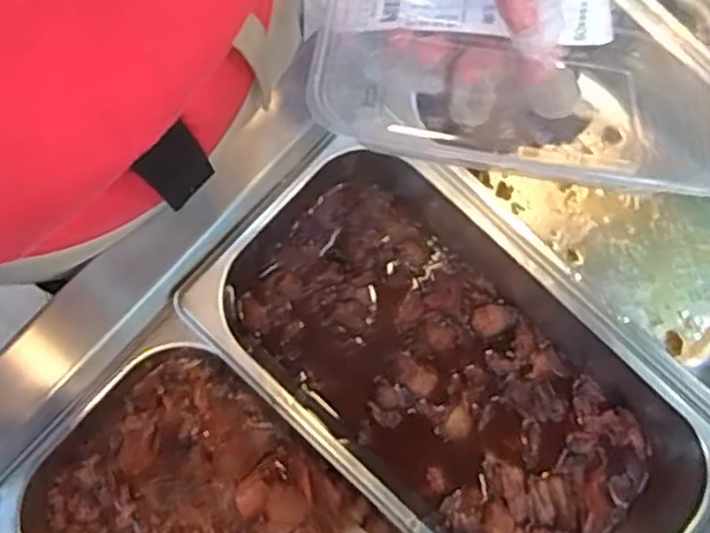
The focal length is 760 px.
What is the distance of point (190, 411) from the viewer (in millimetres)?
470

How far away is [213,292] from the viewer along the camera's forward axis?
1.455 ft

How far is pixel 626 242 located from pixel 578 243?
0.034 m

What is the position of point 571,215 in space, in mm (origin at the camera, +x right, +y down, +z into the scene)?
(151, -38, 559)

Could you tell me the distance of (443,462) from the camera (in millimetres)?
506

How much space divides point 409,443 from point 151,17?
36.0cm

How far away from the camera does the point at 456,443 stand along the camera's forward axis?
0.510 m

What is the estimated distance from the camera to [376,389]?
499mm

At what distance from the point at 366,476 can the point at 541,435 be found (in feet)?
0.438

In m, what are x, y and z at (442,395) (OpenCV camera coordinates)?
(0.054, 0.083, 0.510)

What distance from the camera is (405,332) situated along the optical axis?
0.505 metres

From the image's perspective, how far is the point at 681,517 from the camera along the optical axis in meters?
0.505

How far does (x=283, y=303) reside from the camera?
0.495 metres

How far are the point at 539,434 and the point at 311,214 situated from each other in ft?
0.673

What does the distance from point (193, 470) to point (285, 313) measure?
0.112m

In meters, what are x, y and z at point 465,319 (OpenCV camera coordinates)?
(0.070, 0.034, 0.515)

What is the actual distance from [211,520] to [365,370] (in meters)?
0.133

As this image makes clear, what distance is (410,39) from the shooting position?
0.353 metres
